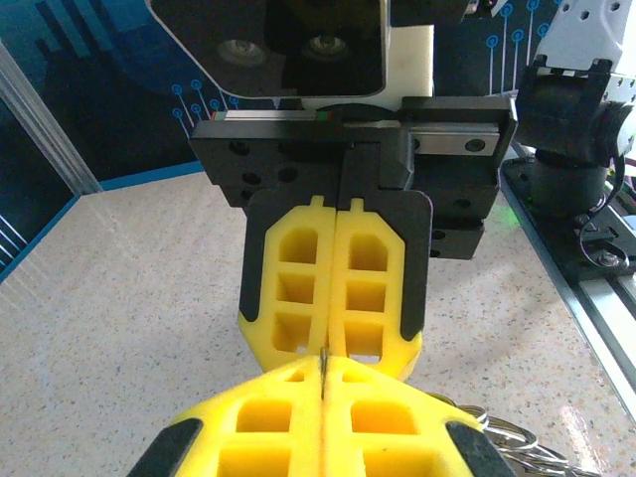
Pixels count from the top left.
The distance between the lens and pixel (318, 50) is 78 mm.
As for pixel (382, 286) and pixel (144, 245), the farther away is pixel (144, 245).
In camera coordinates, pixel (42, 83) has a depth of 667 mm.
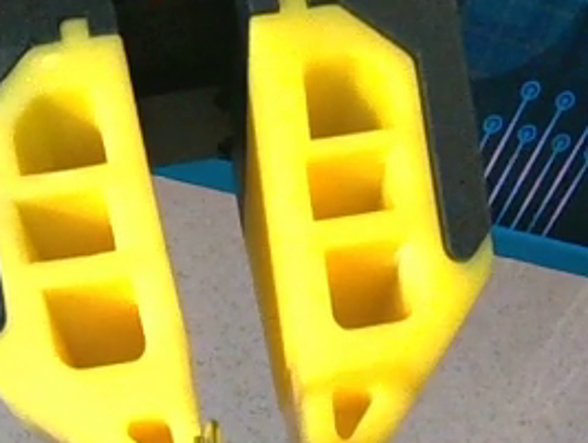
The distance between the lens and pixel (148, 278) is 101 mm.
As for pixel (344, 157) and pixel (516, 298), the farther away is pixel (516, 298).
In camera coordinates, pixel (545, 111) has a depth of 818 mm.
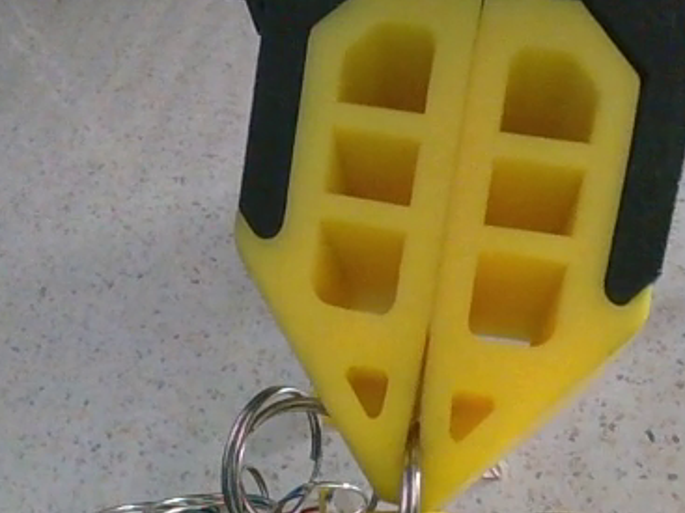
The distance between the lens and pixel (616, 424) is 273 mm.
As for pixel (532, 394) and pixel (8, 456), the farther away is pixel (8, 456).
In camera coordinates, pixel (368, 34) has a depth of 87 mm.
